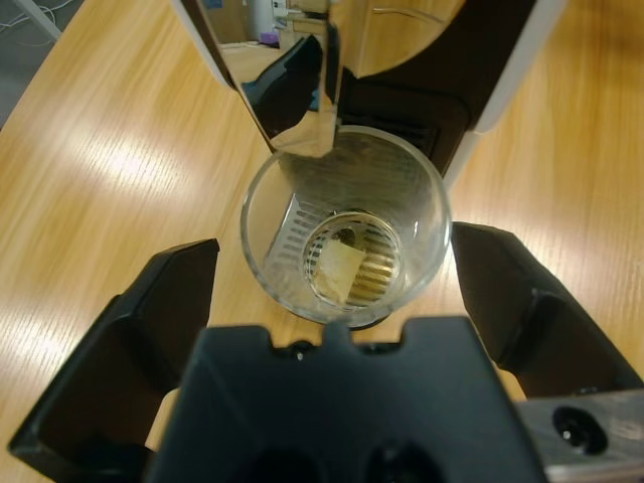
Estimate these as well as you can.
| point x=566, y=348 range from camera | 2.7 inches |
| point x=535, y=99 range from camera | 8.9 inches |
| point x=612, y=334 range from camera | 7.1 inches |
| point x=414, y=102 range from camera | 3.8 inches |
